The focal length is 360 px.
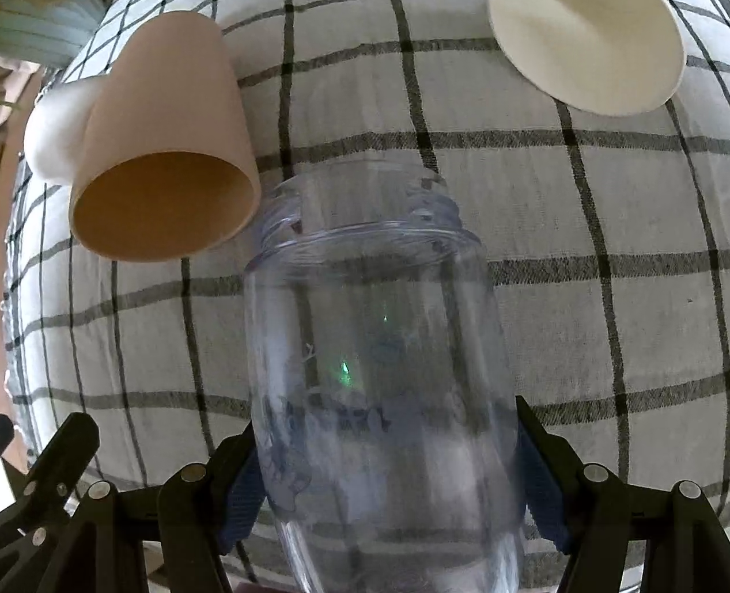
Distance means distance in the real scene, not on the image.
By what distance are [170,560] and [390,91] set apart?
0.540 feet

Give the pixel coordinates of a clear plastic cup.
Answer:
(382, 373)

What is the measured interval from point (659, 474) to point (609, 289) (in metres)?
0.082

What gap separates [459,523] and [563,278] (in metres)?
0.088

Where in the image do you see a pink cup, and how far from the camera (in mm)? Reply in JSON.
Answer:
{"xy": [163, 143], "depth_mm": 81}

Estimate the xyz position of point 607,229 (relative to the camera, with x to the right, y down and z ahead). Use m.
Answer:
(0.088, -0.025, 0.106)

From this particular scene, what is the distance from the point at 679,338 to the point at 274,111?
0.195 m

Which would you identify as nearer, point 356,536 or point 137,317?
point 356,536

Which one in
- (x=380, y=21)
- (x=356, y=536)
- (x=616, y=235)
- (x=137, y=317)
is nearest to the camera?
(x=356, y=536)

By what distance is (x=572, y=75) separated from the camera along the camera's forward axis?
10.1cm

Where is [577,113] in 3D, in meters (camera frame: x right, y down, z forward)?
(0.083, -0.075, 0.110)

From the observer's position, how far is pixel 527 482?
0.076m

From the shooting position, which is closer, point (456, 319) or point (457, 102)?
point (456, 319)

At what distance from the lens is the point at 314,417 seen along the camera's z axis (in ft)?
0.215

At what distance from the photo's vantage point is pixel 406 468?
0.062 metres

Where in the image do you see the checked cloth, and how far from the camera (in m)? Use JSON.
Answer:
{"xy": [647, 316], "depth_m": 0.100}

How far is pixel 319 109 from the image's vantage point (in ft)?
0.448

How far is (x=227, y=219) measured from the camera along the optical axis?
13.7cm

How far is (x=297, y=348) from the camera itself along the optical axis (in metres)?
0.069

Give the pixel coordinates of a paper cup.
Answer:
(585, 22)

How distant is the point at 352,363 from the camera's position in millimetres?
66
